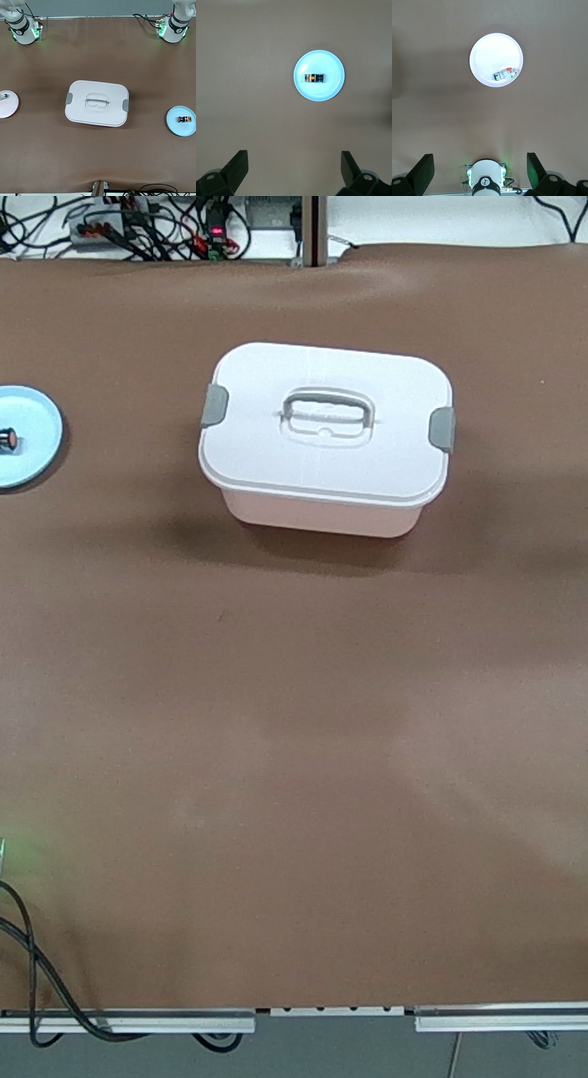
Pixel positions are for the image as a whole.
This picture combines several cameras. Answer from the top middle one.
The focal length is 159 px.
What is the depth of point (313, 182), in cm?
66.3
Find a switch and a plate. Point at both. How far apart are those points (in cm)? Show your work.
Switch: pixel (314, 77), depth ~ 56.2 cm
Plate: pixel (318, 61), depth ~ 58.3 cm
Difference in the image plane ~ 6.5 cm
Depth difference = 58.3 - 56.2 = 2.1 cm
Total distance = sqrt(difference in the image plane**2 + depth difference**2) = sqrt(6.5**2 + 2.1**2) = 6.8 cm
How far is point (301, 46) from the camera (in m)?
0.590
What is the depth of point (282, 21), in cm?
58.5
